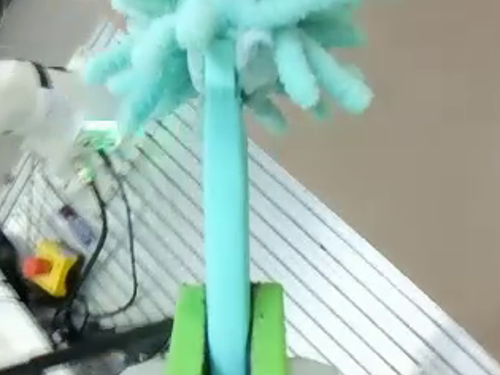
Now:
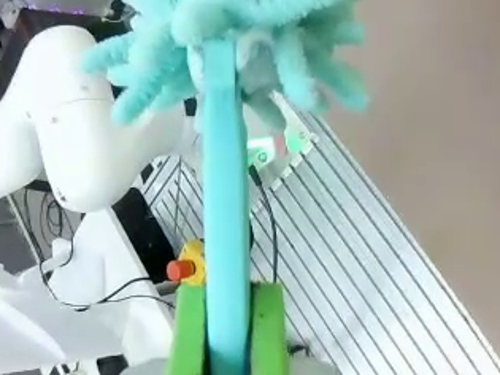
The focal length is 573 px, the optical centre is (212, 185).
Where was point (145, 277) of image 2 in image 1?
[2, 280]
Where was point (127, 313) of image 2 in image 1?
out of view
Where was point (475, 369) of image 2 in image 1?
[342, 296]
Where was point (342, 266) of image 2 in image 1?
[195, 231]
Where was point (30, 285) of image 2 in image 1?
out of view
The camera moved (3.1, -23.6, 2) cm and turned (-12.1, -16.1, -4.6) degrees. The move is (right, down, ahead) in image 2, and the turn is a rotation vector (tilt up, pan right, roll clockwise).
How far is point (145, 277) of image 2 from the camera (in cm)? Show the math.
Match in image 1: (2, 280)
Lens distortion: too large to triangulate
Estimated depth ≈ 106.8 cm
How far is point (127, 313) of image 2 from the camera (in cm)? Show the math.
Match in image 1: out of view, so can't triangulate
Estimated depth ≈ 108.9 cm
